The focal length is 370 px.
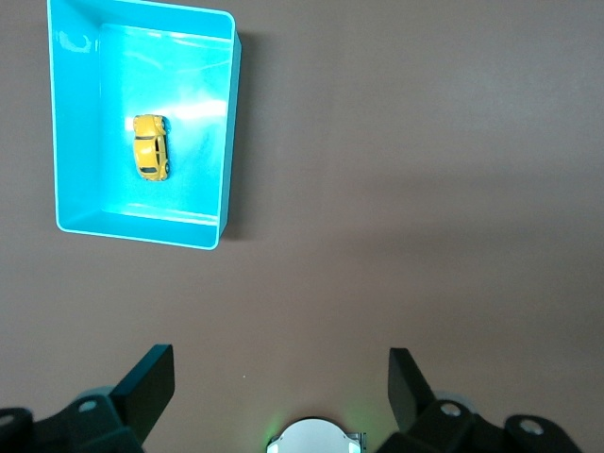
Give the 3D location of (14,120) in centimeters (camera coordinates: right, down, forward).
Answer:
(-48.0, -18.2, 60.0)

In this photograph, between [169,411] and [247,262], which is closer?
[247,262]

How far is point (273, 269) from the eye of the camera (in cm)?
65.5

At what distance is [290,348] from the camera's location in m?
0.691

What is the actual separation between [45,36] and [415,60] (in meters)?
0.583

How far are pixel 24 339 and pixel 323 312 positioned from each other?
0.572 m

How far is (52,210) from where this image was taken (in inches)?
24.94

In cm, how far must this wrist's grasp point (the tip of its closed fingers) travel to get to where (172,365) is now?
4.7

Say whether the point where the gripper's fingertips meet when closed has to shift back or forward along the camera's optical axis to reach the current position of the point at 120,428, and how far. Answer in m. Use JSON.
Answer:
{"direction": "back", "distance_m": 0.072}

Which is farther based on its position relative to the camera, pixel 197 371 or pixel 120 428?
pixel 197 371

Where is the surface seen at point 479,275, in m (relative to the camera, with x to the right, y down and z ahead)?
(0.315, 0.080, 0.655)

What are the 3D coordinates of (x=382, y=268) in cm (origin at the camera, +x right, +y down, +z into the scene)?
(13.9, 6.8, 65.3)

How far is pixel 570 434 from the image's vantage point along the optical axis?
2.398 feet

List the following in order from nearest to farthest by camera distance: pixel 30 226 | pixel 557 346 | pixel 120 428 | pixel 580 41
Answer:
1. pixel 120 428
2. pixel 580 41
3. pixel 30 226
4. pixel 557 346

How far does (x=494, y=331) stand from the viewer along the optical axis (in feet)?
2.231

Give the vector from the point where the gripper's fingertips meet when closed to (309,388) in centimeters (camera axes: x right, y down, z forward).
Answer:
(1.8, 24.5, 54.6)

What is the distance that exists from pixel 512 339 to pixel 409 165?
38.8 centimetres

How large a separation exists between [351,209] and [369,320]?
212 millimetres

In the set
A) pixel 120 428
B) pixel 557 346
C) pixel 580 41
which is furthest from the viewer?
pixel 557 346

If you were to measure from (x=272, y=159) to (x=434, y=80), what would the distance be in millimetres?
289

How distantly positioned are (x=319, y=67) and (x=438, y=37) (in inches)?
7.50

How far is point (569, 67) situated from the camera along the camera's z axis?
575 millimetres

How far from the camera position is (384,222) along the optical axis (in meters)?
0.634

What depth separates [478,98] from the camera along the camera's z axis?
586mm

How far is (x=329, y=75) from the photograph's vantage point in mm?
580

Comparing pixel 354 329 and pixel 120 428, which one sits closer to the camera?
pixel 120 428

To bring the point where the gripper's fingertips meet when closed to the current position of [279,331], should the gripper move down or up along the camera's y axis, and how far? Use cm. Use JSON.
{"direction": "down", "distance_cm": 12.7}
